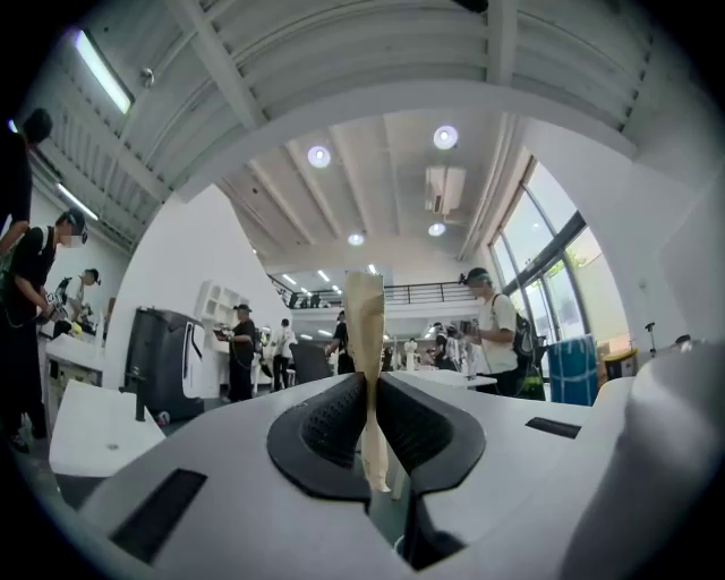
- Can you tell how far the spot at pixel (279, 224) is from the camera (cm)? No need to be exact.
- approximately 595 centimetres
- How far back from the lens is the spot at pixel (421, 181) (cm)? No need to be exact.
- approximately 444 centimetres
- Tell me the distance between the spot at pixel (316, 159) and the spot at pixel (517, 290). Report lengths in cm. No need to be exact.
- approximately 598 centimetres
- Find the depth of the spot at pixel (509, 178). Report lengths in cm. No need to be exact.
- approximately 287 centimetres
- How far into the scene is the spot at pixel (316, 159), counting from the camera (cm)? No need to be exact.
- approximately 328 centimetres
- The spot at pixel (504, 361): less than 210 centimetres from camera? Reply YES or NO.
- YES
